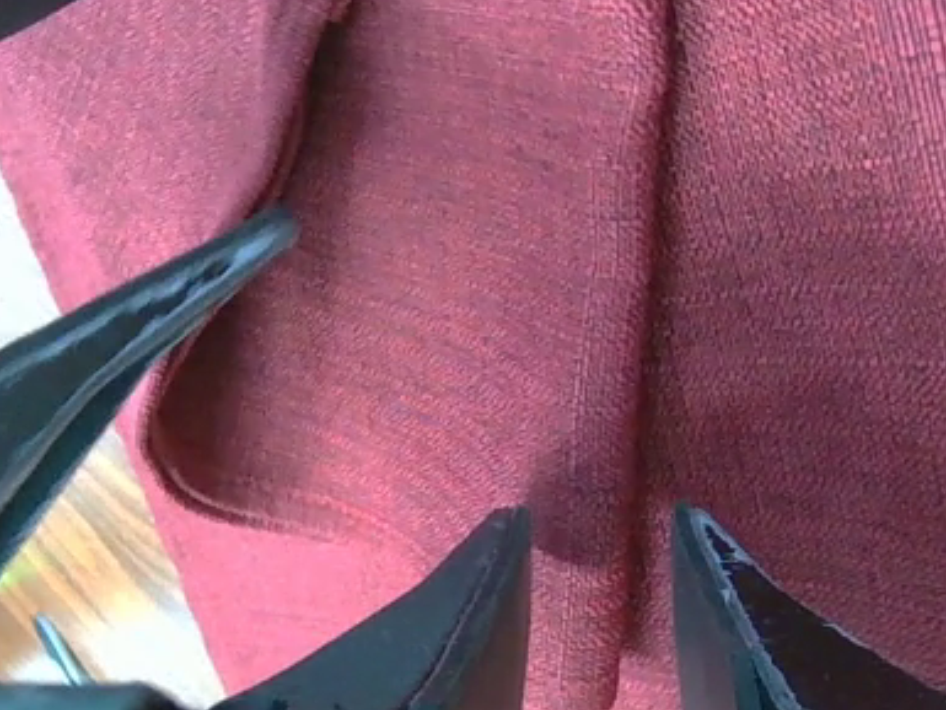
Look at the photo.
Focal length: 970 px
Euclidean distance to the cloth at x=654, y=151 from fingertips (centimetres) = 5.7
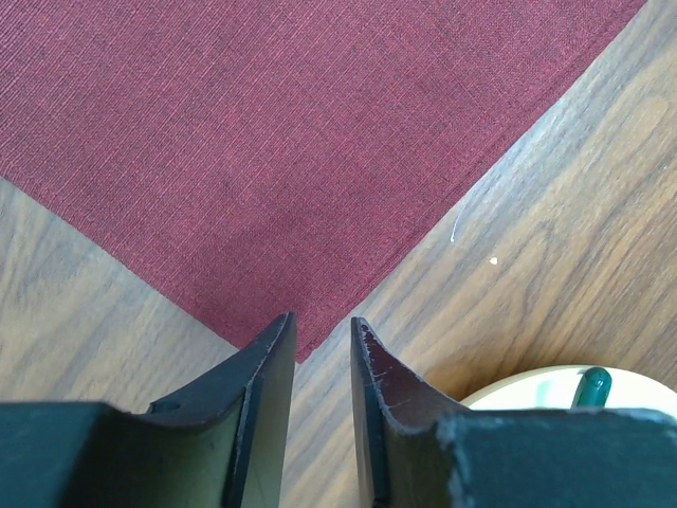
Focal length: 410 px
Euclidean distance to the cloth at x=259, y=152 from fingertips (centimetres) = 8.2
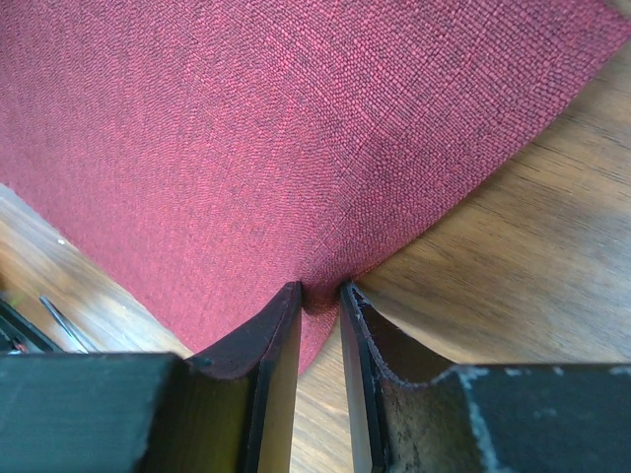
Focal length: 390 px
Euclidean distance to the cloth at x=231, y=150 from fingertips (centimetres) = 6.2
